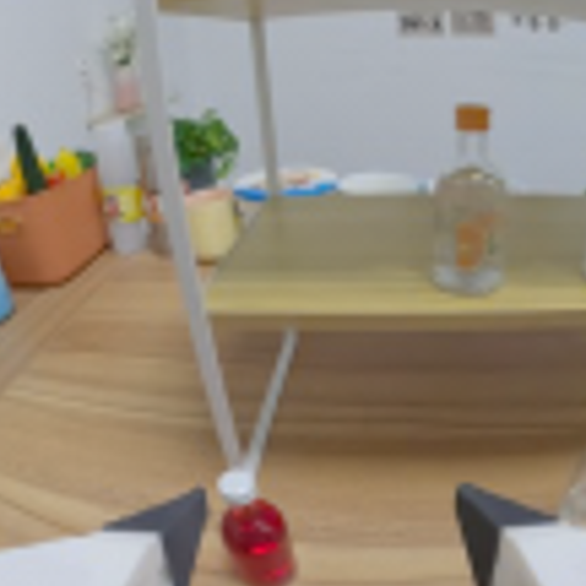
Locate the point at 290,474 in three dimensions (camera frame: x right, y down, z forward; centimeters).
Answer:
(-0.3, 13.8, 34.2)

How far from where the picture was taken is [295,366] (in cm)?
46.3

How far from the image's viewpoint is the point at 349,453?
1.166 ft

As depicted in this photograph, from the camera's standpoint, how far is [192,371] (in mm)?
469

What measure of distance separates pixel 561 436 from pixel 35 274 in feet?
2.33

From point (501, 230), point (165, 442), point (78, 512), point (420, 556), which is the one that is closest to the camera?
point (501, 230)

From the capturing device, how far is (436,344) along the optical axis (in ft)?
1.53

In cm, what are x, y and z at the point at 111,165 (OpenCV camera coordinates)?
(-28.4, -19.4, 68.0)

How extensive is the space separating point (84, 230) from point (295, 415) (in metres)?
0.49

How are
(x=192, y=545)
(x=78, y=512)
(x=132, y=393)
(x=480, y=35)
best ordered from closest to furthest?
(x=192, y=545), (x=78, y=512), (x=132, y=393), (x=480, y=35)

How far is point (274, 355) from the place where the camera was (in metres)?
0.48

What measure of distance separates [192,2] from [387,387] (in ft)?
1.14

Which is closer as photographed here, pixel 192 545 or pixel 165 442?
pixel 192 545

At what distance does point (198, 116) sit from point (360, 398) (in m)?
1.93

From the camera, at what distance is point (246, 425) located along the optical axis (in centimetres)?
39.4

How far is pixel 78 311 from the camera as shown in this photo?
0.60 m

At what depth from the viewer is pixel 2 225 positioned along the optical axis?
2.014 ft

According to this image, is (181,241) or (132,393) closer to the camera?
(181,241)

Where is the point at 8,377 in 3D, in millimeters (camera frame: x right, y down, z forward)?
(-335, 102, 478)

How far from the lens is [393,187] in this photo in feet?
2.15

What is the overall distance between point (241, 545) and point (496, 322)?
0.18 meters

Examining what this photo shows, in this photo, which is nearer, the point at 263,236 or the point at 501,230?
the point at 501,230

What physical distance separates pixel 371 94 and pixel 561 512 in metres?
1.92
